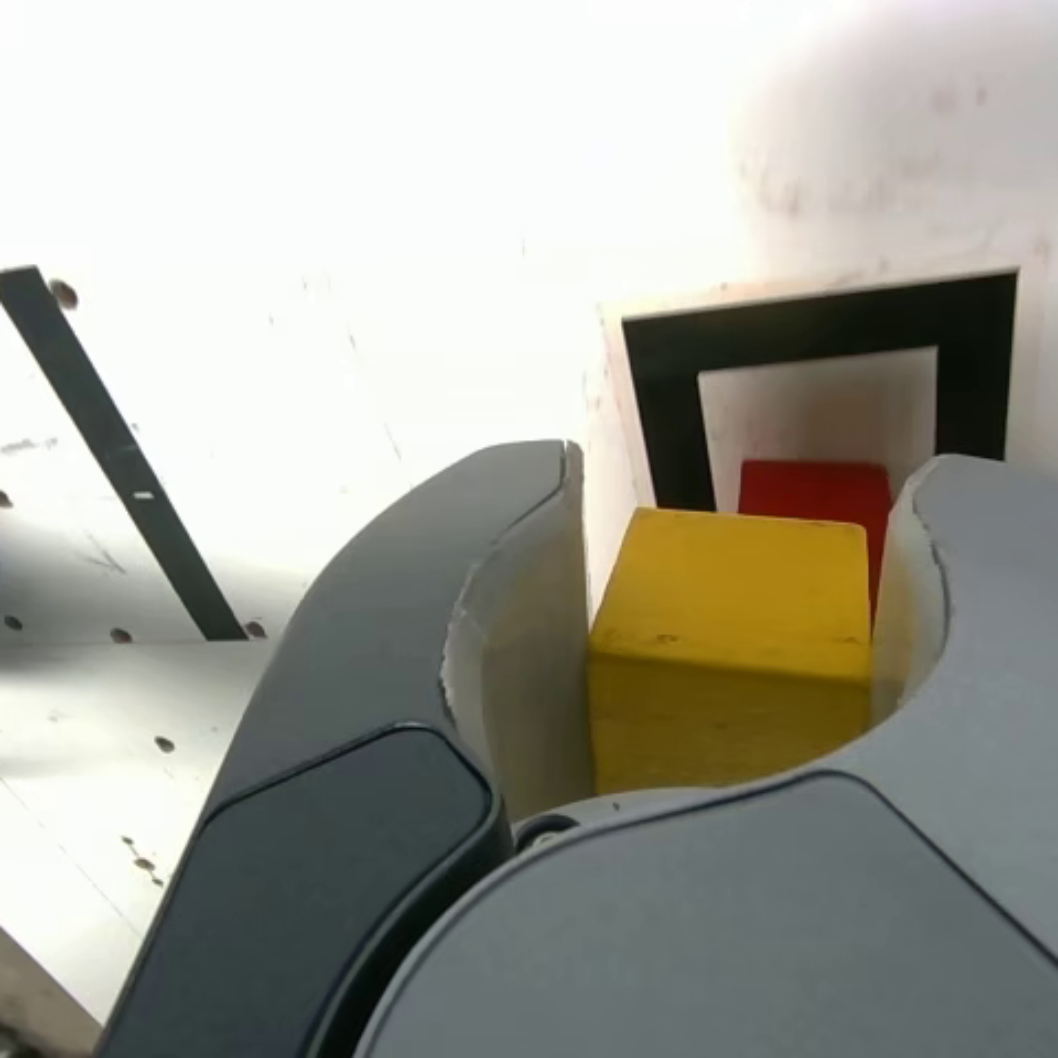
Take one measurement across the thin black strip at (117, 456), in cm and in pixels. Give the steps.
Real span: about 14.8 cm
Opposite edges: (10, 270), (224, 640)
Span in the image = sqrt((224 - 10)^2 + (640 - 270)^2) = 427 px
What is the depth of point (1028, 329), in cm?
21.1
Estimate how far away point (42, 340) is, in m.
0.27
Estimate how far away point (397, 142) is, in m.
0.21
